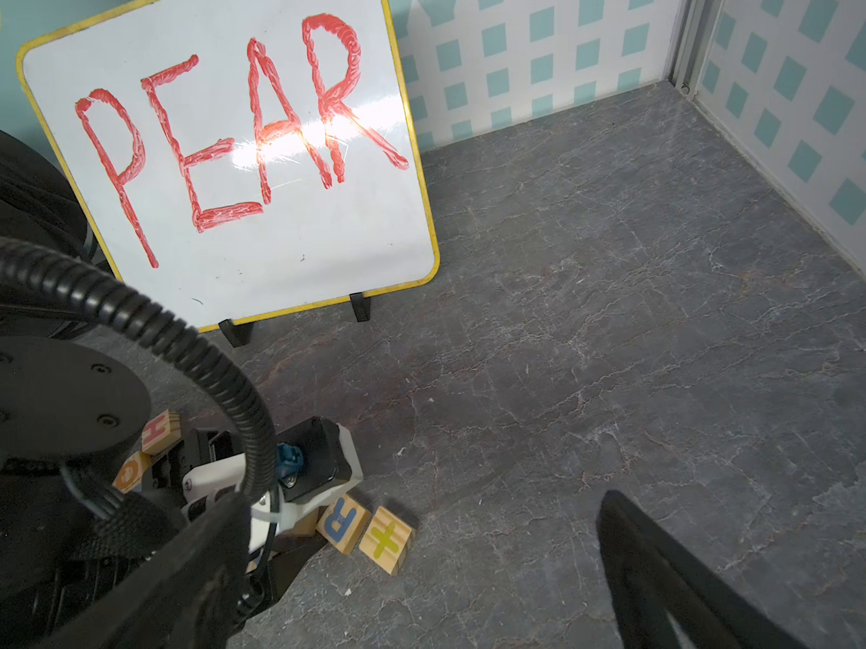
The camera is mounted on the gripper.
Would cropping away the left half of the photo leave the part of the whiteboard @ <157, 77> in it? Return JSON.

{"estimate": "no"}

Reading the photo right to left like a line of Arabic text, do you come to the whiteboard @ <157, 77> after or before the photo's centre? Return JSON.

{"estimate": "after"}

